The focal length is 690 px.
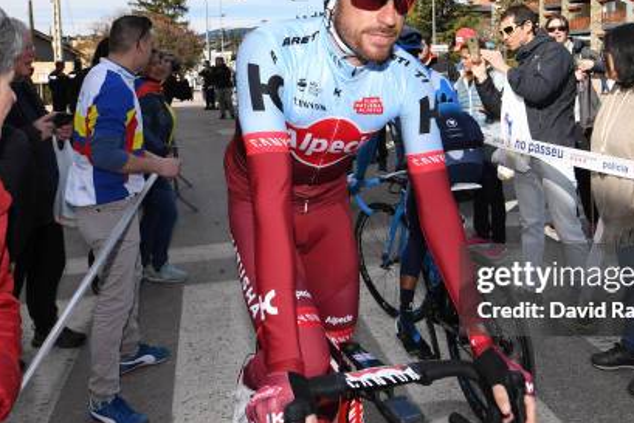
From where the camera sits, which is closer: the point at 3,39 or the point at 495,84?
the point at 3,39

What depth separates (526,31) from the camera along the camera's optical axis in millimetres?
5418

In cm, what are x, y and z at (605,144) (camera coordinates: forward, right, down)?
(435, 187, -43)

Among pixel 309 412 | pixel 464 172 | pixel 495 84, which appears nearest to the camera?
pixel 309 412

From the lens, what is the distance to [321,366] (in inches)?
92.3

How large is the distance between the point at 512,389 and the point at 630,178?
2.86 meters

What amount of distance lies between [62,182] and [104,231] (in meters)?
1.77

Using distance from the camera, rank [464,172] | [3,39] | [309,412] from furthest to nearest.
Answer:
[464,172] → [3,39] → [309,412]

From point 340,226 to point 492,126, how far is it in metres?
4.19

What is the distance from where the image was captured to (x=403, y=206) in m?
5.46

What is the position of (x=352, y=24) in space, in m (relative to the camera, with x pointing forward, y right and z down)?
(2.36, 0.12, -0.64)

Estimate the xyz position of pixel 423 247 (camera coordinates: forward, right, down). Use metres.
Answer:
(4.98, 0.77, 0.26)

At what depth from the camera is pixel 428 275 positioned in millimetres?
4837

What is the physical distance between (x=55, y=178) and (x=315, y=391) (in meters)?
4.10

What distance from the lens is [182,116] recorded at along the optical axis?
106ft

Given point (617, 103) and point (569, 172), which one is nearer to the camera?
point (617, 103)

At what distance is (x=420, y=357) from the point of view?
15.8ft

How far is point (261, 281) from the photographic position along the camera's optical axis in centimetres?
211

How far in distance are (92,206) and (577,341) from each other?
3.49 meters

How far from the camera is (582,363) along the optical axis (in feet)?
15.2

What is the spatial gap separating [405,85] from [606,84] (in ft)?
23.0

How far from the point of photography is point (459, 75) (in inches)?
438
